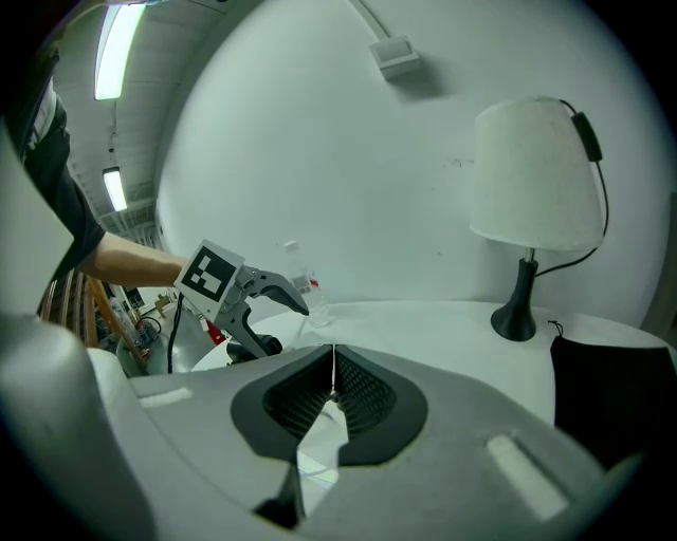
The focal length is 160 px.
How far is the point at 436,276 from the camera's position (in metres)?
0.342

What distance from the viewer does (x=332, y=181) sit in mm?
366

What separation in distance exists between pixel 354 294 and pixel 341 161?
35.8 centimetres

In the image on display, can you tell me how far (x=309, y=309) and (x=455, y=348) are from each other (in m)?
0.320

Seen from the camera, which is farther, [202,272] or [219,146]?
[219,146]

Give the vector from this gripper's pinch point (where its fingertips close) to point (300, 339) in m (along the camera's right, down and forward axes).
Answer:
(-0.072, 0.102, 0.219)

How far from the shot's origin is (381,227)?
0.360 m

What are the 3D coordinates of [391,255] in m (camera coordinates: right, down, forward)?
(0.131, -0.031, 0.374)

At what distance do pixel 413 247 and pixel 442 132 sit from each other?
251 millimetres

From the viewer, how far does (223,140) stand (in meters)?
0.471

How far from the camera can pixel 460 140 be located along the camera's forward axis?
0.211 meters

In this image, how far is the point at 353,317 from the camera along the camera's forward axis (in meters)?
0.403

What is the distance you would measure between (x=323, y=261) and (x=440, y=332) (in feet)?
1.154

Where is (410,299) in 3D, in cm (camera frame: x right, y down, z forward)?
(19.3, 8.3, 39.4)

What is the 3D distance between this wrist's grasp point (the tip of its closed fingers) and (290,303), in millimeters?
183

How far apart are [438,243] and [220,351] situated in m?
0.635

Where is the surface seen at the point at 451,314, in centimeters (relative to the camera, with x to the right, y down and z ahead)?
(25.1, 10.2, 30.3)

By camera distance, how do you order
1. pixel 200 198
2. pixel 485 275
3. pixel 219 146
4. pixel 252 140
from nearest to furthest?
1. pixel 485 275
2. pixel 252 140
3. pixel 219 146
4. pixel 200 198

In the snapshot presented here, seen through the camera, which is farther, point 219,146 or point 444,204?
point 219,146

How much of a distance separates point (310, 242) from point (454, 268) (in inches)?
15.15

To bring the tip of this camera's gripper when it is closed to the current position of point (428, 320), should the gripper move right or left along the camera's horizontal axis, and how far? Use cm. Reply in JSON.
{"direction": "right", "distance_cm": 20.6}

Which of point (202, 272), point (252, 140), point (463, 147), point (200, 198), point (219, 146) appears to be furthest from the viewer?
point (200, 198)

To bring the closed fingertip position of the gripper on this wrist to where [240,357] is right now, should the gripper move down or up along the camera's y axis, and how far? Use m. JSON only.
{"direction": "down", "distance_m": 0.136}

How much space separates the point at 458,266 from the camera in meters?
0.309

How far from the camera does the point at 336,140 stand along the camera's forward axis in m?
0.318

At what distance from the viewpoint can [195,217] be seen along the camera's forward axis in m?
0.834

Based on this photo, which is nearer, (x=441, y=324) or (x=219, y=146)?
(x=441, y=324)
